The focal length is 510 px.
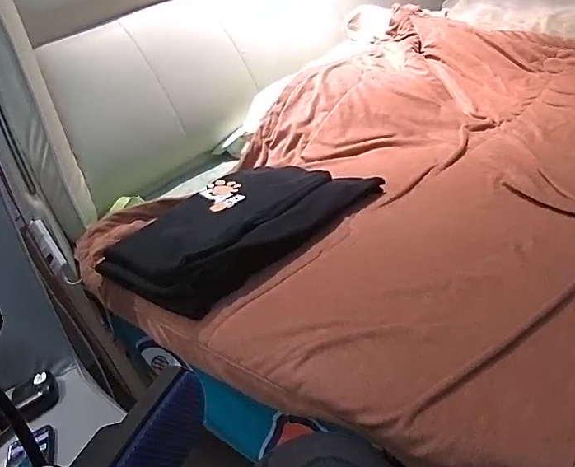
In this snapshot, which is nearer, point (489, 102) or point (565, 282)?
point (565, 282)

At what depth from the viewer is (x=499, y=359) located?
13.70 inches

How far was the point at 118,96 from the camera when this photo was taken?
116.0 cm

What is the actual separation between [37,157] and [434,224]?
694mm

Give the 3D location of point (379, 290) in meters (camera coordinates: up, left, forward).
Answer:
(-0.054, -0.086, 0.492)

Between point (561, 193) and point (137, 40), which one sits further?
point (137, 40)

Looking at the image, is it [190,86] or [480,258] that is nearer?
[480,258]

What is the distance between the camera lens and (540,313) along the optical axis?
37.0 cm

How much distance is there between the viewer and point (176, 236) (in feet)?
2.231

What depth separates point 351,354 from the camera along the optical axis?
1.360 feet

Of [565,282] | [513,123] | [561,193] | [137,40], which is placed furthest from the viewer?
[137,40]

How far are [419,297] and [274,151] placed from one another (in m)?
0.690

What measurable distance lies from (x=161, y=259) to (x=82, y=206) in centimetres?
38.4

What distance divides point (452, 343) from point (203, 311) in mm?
287

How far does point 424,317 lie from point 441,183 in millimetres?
314

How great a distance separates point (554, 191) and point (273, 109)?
727 millimetres

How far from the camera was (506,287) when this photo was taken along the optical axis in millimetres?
423

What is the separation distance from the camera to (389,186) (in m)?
0.726

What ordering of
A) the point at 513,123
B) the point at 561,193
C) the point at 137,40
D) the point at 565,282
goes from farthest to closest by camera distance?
the point at 137,40 → the point at 513,123 → the point at 561,193 → the point at 565,282

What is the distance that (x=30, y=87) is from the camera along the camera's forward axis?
2.640 ft

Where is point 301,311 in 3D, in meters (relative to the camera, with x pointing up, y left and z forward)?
(-0.075, -0.012, 0.501)

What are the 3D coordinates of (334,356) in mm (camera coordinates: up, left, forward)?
(-100, -36, 420)

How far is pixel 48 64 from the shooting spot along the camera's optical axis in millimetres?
1047
